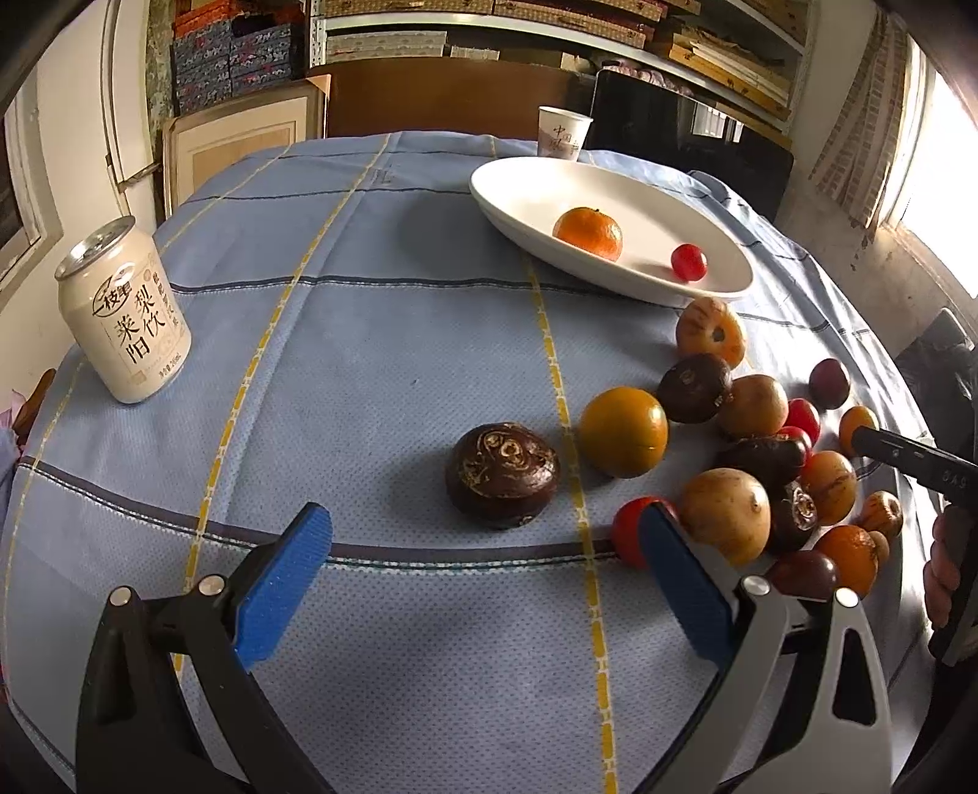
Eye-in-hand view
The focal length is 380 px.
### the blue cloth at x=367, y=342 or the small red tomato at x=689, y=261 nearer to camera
blue cloth

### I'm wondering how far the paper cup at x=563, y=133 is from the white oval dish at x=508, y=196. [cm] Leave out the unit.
19.6

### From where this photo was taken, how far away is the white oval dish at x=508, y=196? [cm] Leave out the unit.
30.0

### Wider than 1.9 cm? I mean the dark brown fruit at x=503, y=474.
yes

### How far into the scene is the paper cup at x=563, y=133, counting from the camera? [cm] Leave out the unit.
38.3

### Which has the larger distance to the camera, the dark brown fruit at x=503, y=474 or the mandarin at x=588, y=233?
mandarin

